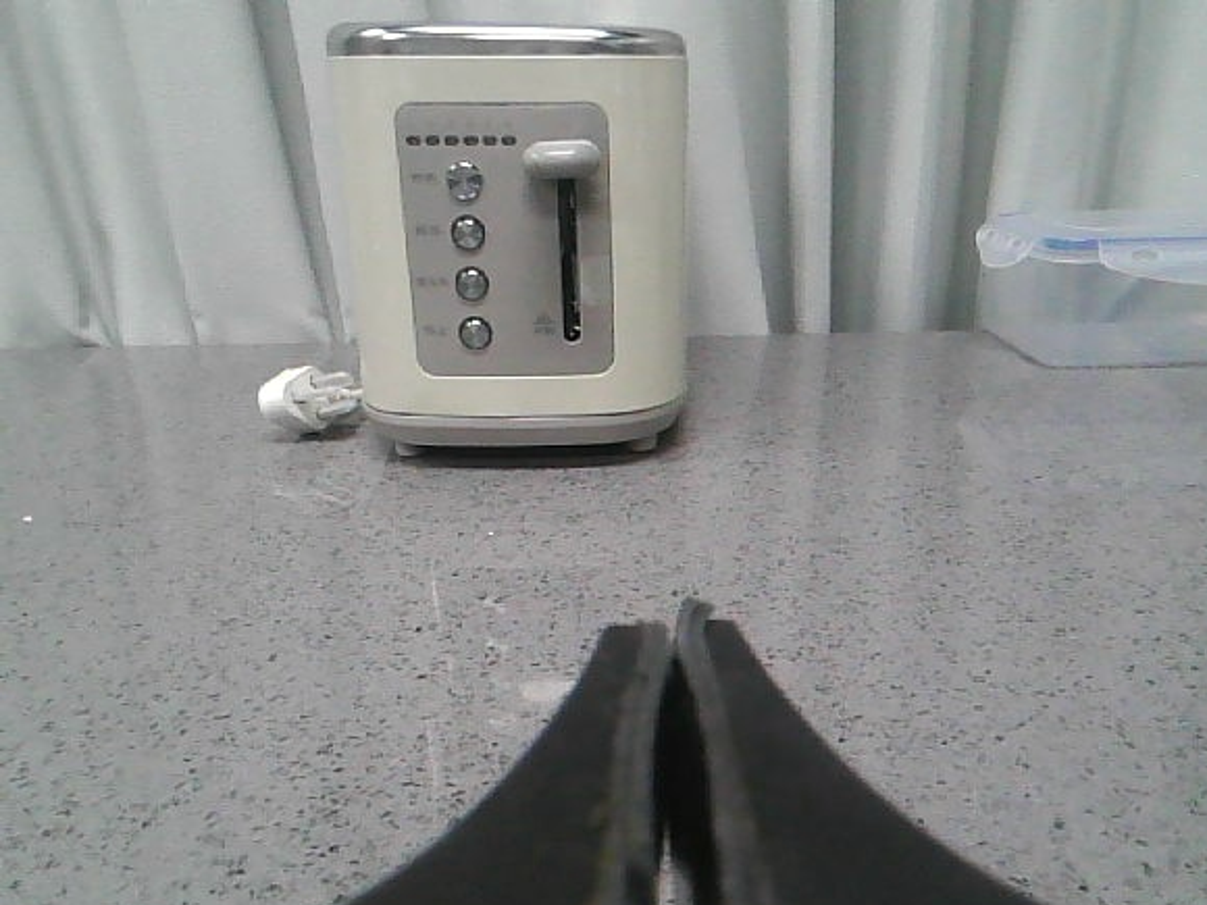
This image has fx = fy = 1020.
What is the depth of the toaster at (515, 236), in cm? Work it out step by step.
True span ≈ 13.8 cm
Edge pixels: (351, 241), (684, 232)
Apparent span = √((684 - 351)² + (241 - 232)²) = 333 px
Distance from the camera = focal length × true span / apparent span = 1020 × 13.8 / 333 = 42.3 cm
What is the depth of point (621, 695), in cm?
10.0
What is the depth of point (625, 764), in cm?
8.6
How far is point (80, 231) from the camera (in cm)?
66.3
